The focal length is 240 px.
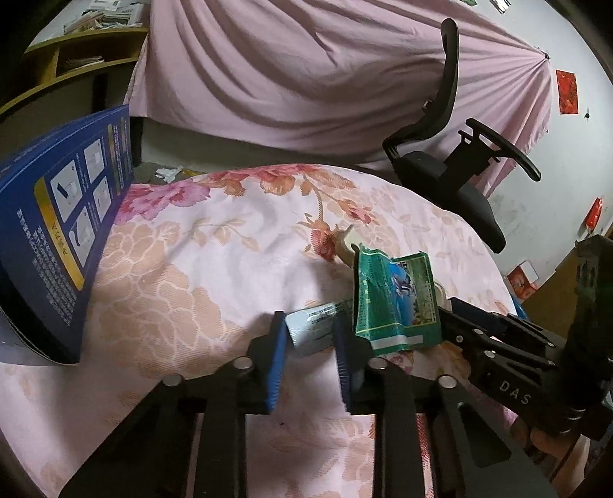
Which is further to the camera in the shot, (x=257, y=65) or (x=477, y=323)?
(x=257, y=65)

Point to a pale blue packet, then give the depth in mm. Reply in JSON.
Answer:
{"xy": [313, 325], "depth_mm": 115}

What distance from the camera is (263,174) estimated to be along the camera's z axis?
21.1 cm

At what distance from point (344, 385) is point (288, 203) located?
0.147m

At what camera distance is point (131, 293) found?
0.309 ft

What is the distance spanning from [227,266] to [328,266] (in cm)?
6.7

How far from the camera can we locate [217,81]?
2.091ft

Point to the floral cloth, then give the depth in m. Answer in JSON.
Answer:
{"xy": [192, 269], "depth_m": 0.118}

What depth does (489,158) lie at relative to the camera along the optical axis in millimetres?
397

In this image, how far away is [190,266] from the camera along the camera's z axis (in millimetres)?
118

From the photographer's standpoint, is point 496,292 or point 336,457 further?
point 496,292

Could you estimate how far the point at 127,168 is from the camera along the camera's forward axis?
0.463 feet

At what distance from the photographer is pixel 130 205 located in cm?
13.5

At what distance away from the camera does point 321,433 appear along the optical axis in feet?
0.279

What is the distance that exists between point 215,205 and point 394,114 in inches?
36.31

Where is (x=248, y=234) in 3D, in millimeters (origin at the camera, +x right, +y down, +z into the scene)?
(-38, -16, 149)

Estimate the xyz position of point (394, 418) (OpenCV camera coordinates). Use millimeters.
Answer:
(24, 44, 51)

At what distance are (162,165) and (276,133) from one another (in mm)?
612

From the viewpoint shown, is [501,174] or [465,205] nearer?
[465,205]
